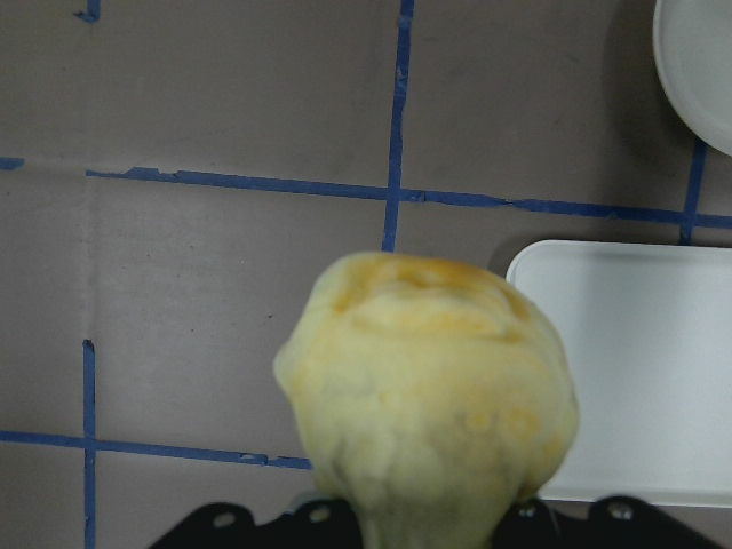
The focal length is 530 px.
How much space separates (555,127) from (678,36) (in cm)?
10.9

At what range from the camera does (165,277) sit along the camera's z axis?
444 mm

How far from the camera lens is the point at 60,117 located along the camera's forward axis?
426 millimetres

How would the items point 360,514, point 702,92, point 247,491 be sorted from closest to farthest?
point 360,514 → point 702,92 → point 247,491

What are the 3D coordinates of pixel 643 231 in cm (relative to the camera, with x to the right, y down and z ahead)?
(22.1, -3.5, 42.8)

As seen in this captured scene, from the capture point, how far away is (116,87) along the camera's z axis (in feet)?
1.381

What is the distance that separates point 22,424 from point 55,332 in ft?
0.307

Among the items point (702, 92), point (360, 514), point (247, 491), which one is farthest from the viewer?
point (247, 491)

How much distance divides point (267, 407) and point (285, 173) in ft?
0.656

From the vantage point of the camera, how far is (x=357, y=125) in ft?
1.379

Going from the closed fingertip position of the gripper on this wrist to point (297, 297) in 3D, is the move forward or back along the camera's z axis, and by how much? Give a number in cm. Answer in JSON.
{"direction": "forward", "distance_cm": 28.3}

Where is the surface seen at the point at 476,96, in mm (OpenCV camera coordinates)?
(84, -139, 415)

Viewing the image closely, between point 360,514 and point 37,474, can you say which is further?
point 37,474

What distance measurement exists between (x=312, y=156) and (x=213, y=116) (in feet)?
0.278

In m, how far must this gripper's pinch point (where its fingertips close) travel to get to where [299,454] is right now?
0.330

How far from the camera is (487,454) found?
0.105 meters

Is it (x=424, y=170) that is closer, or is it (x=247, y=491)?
(x=424, y=170)

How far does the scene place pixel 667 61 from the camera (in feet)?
1.289

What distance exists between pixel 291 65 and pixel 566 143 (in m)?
0.224

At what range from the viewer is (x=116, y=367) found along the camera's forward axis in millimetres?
457

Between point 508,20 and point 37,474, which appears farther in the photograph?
point 37,474

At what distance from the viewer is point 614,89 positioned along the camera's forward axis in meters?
0.411

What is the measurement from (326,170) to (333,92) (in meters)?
0.061

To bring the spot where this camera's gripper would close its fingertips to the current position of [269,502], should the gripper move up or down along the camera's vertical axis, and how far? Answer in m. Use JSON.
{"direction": "down", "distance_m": 0.145}

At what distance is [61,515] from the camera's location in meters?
0.481

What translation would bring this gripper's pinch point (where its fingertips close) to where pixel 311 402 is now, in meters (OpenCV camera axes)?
(-0.024, -0.030, -0.044)

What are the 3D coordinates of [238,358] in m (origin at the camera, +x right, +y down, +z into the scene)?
(-0.111, 0.072, 0.453)
